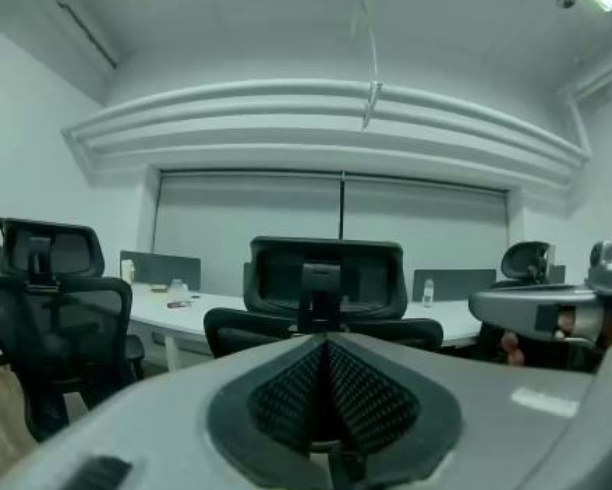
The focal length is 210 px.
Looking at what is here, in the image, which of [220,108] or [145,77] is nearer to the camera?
[220,108]

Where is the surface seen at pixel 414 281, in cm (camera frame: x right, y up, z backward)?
(73.5, -25.2, -131.9)

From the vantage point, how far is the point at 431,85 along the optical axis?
134.3cm

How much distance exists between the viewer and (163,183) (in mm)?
1716

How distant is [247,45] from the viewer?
1.423m

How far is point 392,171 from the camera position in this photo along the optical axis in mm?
1543

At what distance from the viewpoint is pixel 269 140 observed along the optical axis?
4.892 feet

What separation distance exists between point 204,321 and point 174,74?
2234 mm

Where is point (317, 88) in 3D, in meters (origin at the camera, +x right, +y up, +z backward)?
(0.054, 0.843, -0.970)

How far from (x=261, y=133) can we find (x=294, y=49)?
2.940ft

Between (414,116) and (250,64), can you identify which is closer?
(414,116)

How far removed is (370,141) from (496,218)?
4.740ft

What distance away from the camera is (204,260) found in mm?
1676

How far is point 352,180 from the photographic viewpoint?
1645 mm

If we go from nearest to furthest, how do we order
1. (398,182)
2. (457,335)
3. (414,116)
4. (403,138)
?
(457,335), (414,116), (403,138), (398,182)

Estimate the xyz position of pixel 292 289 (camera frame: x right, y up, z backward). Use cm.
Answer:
(-2.8, -8.8, -41.1)

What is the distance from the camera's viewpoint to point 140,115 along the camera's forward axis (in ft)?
3.932

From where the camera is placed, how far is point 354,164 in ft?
4.959

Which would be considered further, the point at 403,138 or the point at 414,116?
the point at 403,138

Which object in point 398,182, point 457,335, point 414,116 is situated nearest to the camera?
point 457,335

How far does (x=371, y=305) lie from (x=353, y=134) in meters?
1.356

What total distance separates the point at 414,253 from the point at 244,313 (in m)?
1.575

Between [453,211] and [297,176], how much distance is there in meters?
1.390
